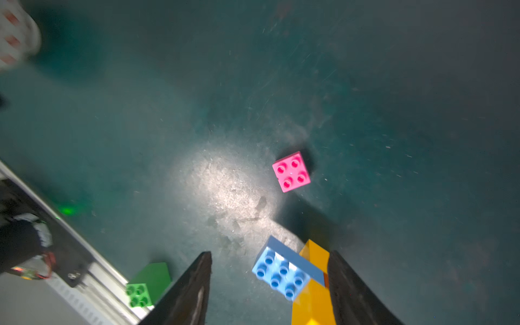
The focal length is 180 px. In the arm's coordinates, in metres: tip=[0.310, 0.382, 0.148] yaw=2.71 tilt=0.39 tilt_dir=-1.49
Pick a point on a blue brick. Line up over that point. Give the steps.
Blue brick: at (280, 267)
Spot straight below the gripper: (286, 190)
Gap right in the image ~ 0.002 m
Gap up in the image ~ -0.052 m
Image right, in the arm's axes = (cos(yaw), sin(yaw)) = (cos(2.71), sin(2.71)) = (-0.908, 0.418)
Image up, in the arm's axes = (-sin(yaw), cos(yaw)) = (-0.418, -0.908)
Move = gap right * image right + gap up * image up = 0.002 * (-0.908, 0.418) + (-0.052) * (-0.418, -0.908) = (0.020, 0.048) m
New position = tip + move = (0.310, 0.382) + (0.020, 0.048) = (0.330, 0.430) m
Length of the move = sqrt(0.020**2 + 0.048**2) = 0.052 m
Lined up before the move (within 0.02 m)? 0.052 >= 0.02, so no
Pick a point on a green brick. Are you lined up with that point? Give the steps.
Green brick: at (147, 287)
Spot straight below the gripper: (286, 190)
Gap right in the image ~ -0.179 m
Gap up in the image ~ -0.128 m
Image right, in the arm's axes = (cos(yaw), sin(yaw)) = (cos(2.71), sin(2.71)) = (-0.908, 0.418)
Image up, in the arm's axes = (-sin(yaw), cos(yaw)) = (-0.418, -0.908)
Move = gap right * image right + gap up * image up = -0.179 * (-0.908, 0.418) + (-0.128) * (-0.418, -0.908) = (0.216, 0.041) m
New position = tip + move = (0.310, 0.382) + (0.216, 0.041) = (0.526, 0.423) m
Length of the move = sqrt(0.216**2 + 0.041**2) = 0.220 m
Lined up (within 0.02 m)? 0.220 >= 0.02, so no
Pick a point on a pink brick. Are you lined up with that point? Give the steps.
Pink brick: at (289, 168)
Spot straight below the gripper: (286, 190)
Gap right in the image ~ 0.005 m
Gap up in the image ~ 0.029 m
Image right, in the arm's axes = (cos(yaw), sin(yaw)) = (cos(2.71), sin(2.71)) = (-0.908, 0.418)
Image up, in the arm's axes = (-sin(yaw), cos(yaw)) = (-0.418, -0.908)
Move = gap right * image right + gap up * image up = 0.005 * (-0.908, 0.418) + 0.029 * (-0.418, -0.908) = (-0.017, -0.024) m
New position = tip + move = (0.310, 0.382) + (-0.017, -0.024) = (0.293, 0.358) m
Length of the move = sqrt((-0.017)**2 + (-0.024)**2) = 0.029 m
Lined up (within 0.02 m)? 0.029 >= 0.02, so no
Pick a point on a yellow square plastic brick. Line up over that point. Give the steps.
Yellow square plastic brick: at (313, 312)
Spot straight below the gripper: (286, 190)
Gap right in the image ~ 0.032 m
Gap up in the image ~ -0.076 m
Image right, in the arm's axes = (cos(yaw), sin(yaw)) = (cos(2.71), sin(2.71)) = (-0.908, 0.418)
Image up, in the arm's axes = (-sin(yaw), cos(yaw)) = (-0.418, -0.908)
Move = gap right * image right + gap up * image up = 0.032 * (-0.908, 0.418) + (-0.076) * (-0.418, -0.908) = (0.003, 0.082) m
New position = tip + move = (0.310, 0.382) + (0.003, 0.082) = (0.313, 0.464) m
Length of the move = sqrt(0.003**2 + 0.082**2) = 0.082 m
Lined up before the move (within 0.02 m)? 0.082 >= 0.02, so no
